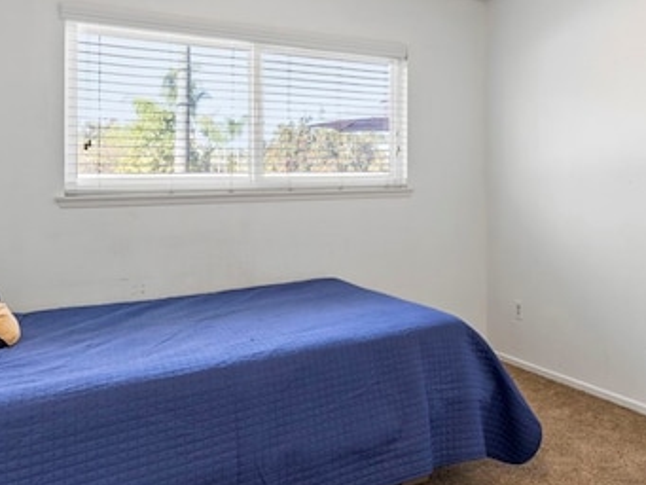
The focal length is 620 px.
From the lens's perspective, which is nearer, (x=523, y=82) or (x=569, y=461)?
(x=569, y=461)

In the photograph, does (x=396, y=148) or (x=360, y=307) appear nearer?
(x=360, y=307)

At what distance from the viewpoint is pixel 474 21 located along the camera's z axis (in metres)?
3.93

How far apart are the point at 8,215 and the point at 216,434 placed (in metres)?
1.68

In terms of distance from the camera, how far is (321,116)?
3618mm

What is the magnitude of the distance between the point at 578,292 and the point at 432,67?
1652 millimetres

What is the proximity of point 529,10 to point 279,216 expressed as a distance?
193 centimetres

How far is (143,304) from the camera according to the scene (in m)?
3.04

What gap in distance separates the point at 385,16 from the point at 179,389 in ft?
8.61

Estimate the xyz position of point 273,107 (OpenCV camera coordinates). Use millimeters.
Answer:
(-255, -748, 3504)

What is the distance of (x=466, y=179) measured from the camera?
3980 mm

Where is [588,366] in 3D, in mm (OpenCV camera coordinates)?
(1461, 688, 3277)

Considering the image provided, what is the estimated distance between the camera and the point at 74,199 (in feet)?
10.2

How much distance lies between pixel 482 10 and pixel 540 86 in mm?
781

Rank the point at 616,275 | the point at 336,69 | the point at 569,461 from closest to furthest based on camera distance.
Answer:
the point at 569,461 → the point at 616,275 → the point at 336,69

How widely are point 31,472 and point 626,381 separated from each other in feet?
8.62

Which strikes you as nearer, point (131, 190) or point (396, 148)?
point (131, 190)

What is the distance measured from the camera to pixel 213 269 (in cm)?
339

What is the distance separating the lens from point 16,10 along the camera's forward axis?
2972 mm

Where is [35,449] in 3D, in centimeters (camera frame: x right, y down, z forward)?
(-70, 51, 173)

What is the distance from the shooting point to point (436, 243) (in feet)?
12.9

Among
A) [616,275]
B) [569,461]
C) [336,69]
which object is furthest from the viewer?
[336,69]

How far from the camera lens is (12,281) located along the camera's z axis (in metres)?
3.05
